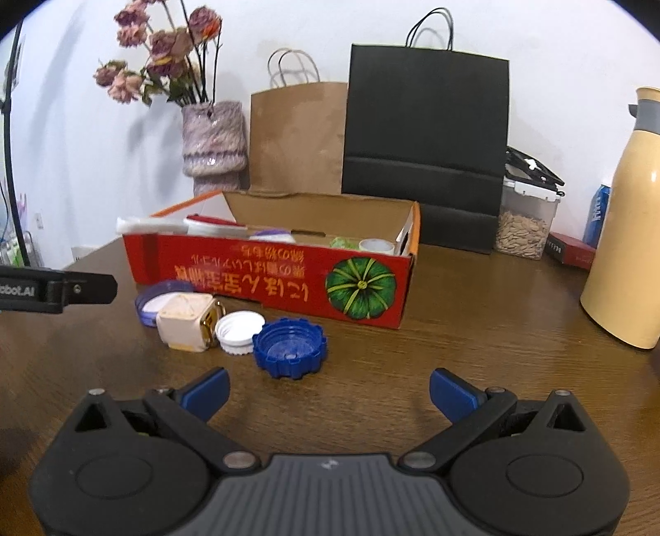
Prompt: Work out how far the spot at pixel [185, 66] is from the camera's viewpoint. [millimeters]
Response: The depth is 380 mm.

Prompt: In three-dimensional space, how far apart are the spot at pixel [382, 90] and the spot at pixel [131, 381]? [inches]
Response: Close to 19.2 in.

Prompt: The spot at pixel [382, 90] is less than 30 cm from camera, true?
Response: no

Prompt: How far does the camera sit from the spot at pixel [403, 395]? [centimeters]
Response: About 20.1 cm from the camera.

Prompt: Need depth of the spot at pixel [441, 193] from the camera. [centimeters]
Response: It's about 43.3 cm away.

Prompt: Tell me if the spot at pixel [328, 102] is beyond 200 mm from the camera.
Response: yes

